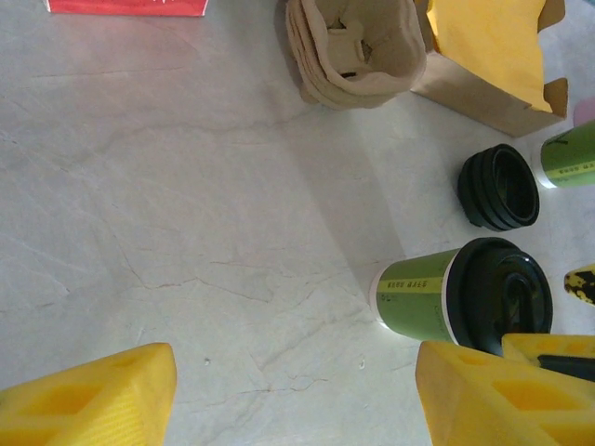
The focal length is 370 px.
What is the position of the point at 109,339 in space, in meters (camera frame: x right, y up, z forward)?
(-0.121, -0.076, 0.240)

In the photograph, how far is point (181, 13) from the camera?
28.9 cm

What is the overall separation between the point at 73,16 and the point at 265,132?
16.0 cm

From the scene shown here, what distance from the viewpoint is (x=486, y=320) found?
0.222 m

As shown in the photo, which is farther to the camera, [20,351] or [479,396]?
[20,351]

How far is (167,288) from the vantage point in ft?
0.852

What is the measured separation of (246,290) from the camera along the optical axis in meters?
0.284

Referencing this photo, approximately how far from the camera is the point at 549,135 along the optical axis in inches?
19.46

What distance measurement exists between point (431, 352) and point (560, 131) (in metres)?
0.571

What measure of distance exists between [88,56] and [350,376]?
0.324 meters

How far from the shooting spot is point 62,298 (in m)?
0.232

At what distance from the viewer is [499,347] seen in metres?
0.220

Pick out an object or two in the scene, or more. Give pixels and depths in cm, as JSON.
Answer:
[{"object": "cup", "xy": [418, 295], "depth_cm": 26.0}]

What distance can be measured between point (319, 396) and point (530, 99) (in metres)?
0.379

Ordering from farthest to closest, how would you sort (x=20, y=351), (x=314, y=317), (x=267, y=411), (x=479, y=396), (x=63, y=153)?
1. (x=314, y=317)
2. (x=267, y=411)
3. (x=63, y=153)
4. (x=20, y=351)
5. (x=479, y=396)

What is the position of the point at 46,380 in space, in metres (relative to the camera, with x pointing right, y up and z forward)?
(-0.048, -0.031, 0.071)

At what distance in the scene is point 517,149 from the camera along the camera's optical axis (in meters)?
0.459

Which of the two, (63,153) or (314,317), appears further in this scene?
(314,317)
